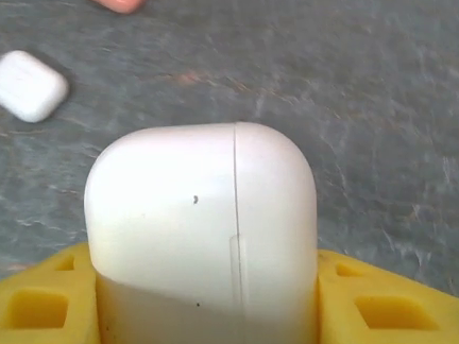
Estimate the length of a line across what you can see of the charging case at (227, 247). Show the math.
True size ≈ 4.2 cm
Edges: (89, 247), (316, 247)
Size in pixels = 316 - 89 = 227 px
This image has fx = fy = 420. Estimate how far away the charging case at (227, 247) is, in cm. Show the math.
Depth = focal length * true size / size in pixels = 420 * 4.2 / 227 = 7.8 cm
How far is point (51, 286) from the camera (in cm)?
7.3
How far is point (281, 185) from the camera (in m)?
0.071
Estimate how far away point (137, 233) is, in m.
0.073
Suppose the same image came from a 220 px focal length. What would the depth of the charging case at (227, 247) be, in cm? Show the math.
Depth = focal length * true size / size in pixels = 220 * 4.2 / 227 = 4.1 cm
